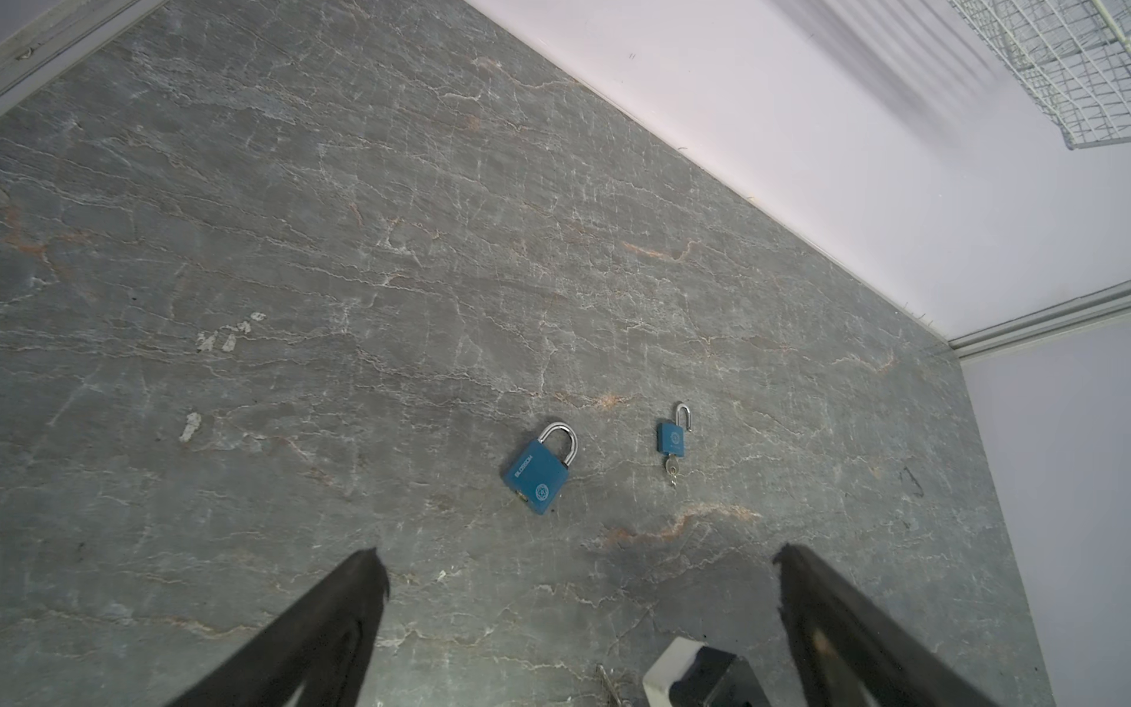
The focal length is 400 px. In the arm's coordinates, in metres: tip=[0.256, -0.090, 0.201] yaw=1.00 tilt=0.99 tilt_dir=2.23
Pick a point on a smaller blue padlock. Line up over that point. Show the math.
Smaller blue padlock: at (672, 438)
Going straight down, the gripper lands at: (425, 562)
Gap right in the picture ≈ 0.192 m
Gap up in the picture ≈ 0.089 m
Picture right, in the arm's axes = (cos(yaw), sin(yaw)) = (cos(1.00), sin(1.00)) = (0.540, 0.841)
Picture up, in the arm's axes = (-sin(yaw), cos(yaw)) = (-0.841, 0.540)
Move = gap right * picture right + gap up * picture up = 0.192 * (0.540, 0.841) + 0.089 * (-0.841, 0.540) = (0.029, 0.210) m
Target = tip + move = (0.256, -0.090) + (0.029, 0.210) = (0.285, 0.120) m
Distance to move = sqrt(0.029^2 + 0.210^2) = 0.212 m
Lined up before the move (within 0.02 m)? 0.212 >= 0.02, so no
